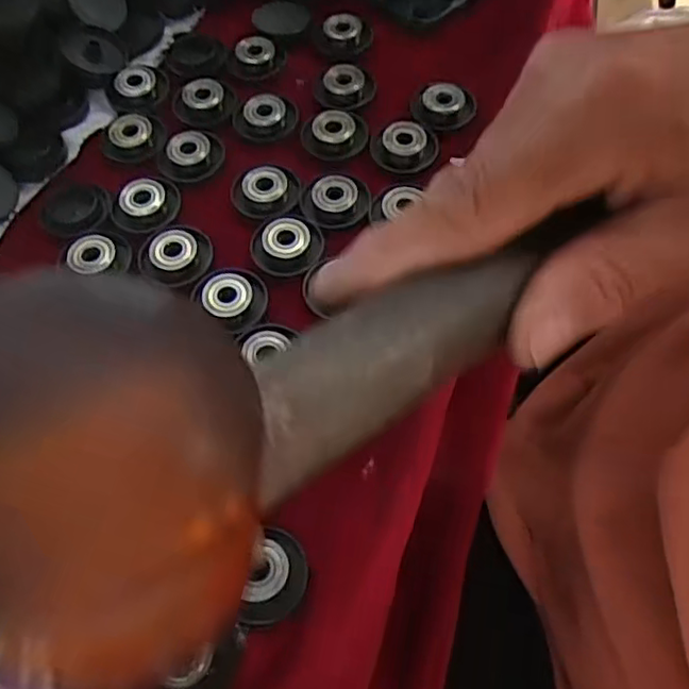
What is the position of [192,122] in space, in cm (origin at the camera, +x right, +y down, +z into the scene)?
(-7.7, -11.2, 33.7)

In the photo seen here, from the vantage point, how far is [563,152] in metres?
0.150

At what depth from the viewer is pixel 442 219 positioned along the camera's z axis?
0.159 meters

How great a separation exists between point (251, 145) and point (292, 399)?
0.744ft

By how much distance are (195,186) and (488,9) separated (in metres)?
0.203

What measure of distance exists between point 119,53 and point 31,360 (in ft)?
0.993

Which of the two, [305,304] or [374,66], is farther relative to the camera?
[374,66]

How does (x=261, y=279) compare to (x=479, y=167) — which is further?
(x=261, y=279)

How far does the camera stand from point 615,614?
286 millimetres

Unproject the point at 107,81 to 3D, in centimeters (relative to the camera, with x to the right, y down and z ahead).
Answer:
(-12.4, -13.8, 35.0)

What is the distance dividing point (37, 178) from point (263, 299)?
13.9cm

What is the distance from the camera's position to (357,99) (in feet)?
1.130

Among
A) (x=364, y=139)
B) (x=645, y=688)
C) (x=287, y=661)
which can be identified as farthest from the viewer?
(x=364, y=139)

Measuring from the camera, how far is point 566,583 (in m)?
0.314

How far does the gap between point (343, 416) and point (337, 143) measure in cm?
22.0

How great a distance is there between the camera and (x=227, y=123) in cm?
33.6

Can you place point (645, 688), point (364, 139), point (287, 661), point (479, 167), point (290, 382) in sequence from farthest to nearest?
1. point (364, 139)
2. point (645, 688)
3. point (287, 661)
4. point (479, 167)
5. point (290, 382)

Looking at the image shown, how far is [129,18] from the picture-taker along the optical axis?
376 mm

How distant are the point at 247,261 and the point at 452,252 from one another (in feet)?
0.507

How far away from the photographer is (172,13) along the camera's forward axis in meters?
0.382

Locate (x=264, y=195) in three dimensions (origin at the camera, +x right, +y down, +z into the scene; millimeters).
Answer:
(-38, -70, 312)

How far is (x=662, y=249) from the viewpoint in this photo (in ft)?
0.520
